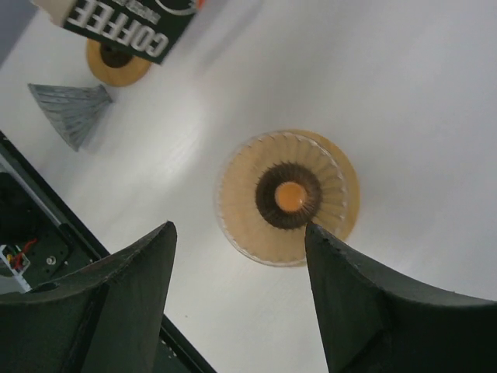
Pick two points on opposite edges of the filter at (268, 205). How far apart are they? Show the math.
Actual size ≈ 12.6 cm
Edges: (224, 233), (347, 158)
Size in pixels = sqrt((347 - 224)^2 + (233 - 158)^2) = 144 px
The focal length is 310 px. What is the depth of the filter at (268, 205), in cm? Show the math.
Distance = focal length * actual size / size in pixels = 310 * 12.6 / 144 = 27.1 cm
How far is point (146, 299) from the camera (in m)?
0.102
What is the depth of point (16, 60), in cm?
53.5
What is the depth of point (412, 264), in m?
0.364
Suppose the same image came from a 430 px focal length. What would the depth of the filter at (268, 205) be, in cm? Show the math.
Distance = focal length * actual size / size in pixels = 430 * 12.6 / 144 = 37.6 cm
